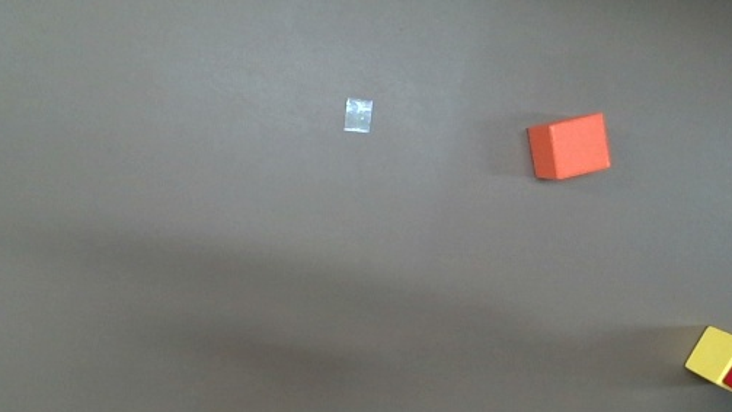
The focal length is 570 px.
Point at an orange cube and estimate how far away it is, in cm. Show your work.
Position in the image: (572, 146)
Endpoints: (564, 119), (575, 175)
Size in pixels = √((575 − 564)² + (175 − 119)²) = 57 px
Physical size ≈ 5.0 cm
Depth = focal length × physical size / size in pixels = 570 × 5.0 / 57 = 50.0 cm
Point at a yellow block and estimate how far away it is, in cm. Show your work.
Position in the image: (718, 350)
Endpoints: (708, 378), (727, 332)
Size in pixels = √((727 − 708)² + (378 − 332)²) = 50 px
Physical size ≈ 4.9 cm
Depth = focal length × physical size / size in pixels = 570 × 4.9 / 50 = 55.9 cm
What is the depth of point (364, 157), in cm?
54.0
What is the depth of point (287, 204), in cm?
54.5
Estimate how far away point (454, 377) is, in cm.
57.9
